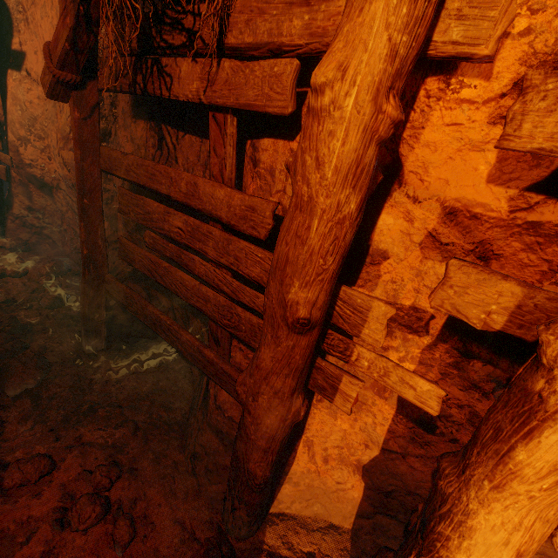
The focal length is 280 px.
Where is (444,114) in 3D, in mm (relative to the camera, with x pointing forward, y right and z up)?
(1246, 738, 734)

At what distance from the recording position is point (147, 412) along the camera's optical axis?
9.25 ft

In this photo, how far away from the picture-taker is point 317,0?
129 centimetres

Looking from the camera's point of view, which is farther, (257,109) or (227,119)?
(227,119)

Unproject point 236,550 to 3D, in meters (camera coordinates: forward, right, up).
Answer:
(2.07, -0.31, -2.02)

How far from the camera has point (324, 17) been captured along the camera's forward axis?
4.24ft

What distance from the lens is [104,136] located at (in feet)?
11.1

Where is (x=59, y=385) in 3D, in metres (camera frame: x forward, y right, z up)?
(2.95, -2.32, -1.13)

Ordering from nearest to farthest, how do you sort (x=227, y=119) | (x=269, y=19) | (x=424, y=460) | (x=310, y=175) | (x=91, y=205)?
(x=310, y=175) → (x=269, y=19) → (x=227, y=119) → (x=424, y=460) → (x=91, y=205)

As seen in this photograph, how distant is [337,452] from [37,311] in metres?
4.31

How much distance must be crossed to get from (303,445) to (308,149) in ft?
7.06

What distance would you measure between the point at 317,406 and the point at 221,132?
2.13 meters

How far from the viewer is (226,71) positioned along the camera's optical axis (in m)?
1.67

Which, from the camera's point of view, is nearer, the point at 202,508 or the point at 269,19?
the point at 269,19

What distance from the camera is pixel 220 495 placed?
2.28 metres

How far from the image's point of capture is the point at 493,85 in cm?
112

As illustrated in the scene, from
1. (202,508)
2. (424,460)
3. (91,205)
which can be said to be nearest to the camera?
(424,460)

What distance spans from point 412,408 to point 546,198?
1.50m

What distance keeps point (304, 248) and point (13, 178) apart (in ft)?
20.4

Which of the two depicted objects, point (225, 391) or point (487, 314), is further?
point (225, 391)

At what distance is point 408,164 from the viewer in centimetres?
145

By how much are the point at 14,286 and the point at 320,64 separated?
5264 mm

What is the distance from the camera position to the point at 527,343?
1.14 m
